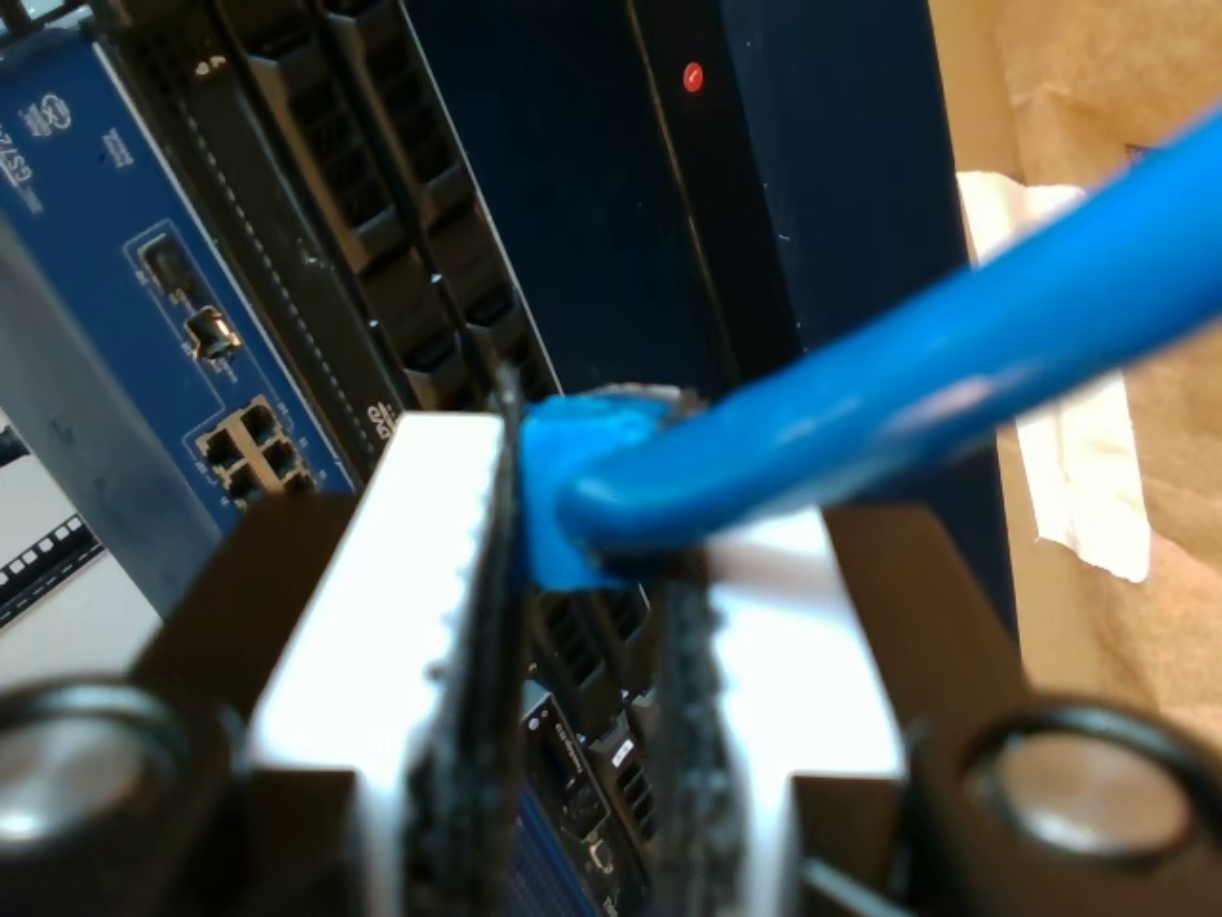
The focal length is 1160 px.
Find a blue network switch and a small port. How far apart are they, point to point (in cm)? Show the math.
Blue network switch: at (104, 220), depth ≈ 31.6 cm
Small port: at (260, 425), depth ≈ 36.4 cm
Offset in the image plane ≈ 6.0 cm
Depth offset = 36.4 - 31.6 = 4.8 cm
Distance = √(offset in the image plane² + depth offset²) = √(6.0² + 4.8²) = 7.7 cm
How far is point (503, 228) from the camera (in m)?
0.41
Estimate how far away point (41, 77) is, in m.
0.30
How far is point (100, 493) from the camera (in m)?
0.47
